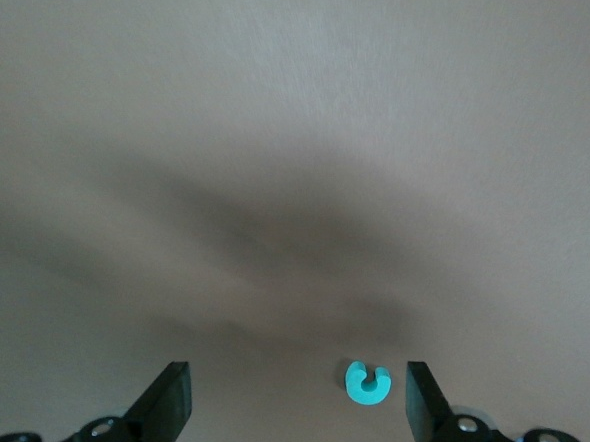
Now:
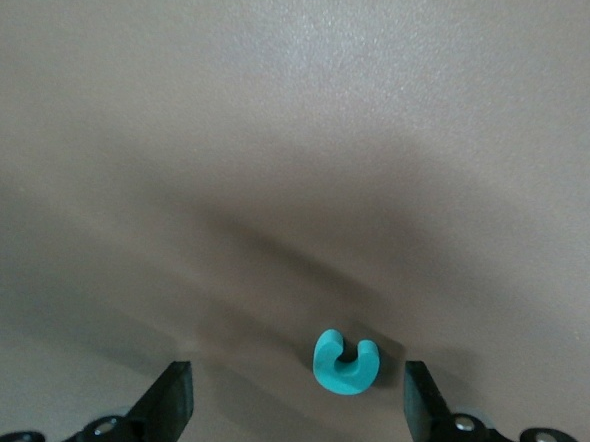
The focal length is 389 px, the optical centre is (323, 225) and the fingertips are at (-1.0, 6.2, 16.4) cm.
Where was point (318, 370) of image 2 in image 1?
[350, 389]
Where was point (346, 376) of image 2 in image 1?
[371, 392]
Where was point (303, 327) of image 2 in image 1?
[333, 349]
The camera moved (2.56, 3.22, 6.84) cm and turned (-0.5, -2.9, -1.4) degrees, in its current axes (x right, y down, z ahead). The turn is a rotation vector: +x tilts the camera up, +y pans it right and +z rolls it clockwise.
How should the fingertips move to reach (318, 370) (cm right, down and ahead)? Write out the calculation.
Same point in image 1: (350, 389)
Lens distortion: small
Corrected for the turn = (350, 389) rotated by (0.5, 2.9, 1.4) degrees = (366, 387)
Disparity in x = 366 − 318 = 48 px
Pixels from centre = 366 − 323 = 43 px
Depth = (focal length × move right − pixels from centre × move ahead) / disparity = (389 × 2.56 − 43 × 6.84) / 48 = (995.84 − 294.12) / 48 = 701.72 / 48 = 14.6 cm
Right of the camera = (x − centre x) × depth / focal length = (318 − 323) × 14.6 / 389 = -0.2 cm
Down from the camera = (y − centre y) × depth / focal length = (370 − 225) × 14.6 / 389 = 5.4 cm
From the fingertips = (right, down, depth) − fingertips = (-0.2, 5.4, 14.6) − (-1.0, 6.2, 16.4) = (0.8, -0.8, -1.8) cm
Between the fingers? yes
